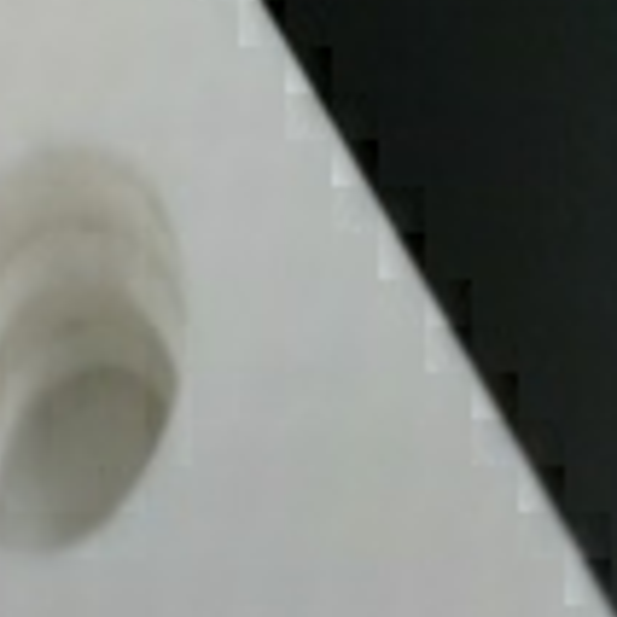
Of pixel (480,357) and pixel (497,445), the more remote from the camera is pixel (480,357).
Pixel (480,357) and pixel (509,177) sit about 1.7 centimetres from each other.
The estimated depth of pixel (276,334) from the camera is 7.1 centimetres.
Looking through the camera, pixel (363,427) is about 6.9 centimetres away.
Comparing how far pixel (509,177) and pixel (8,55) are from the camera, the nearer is pixel (8,55).
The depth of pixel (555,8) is 13.5 centimetres.
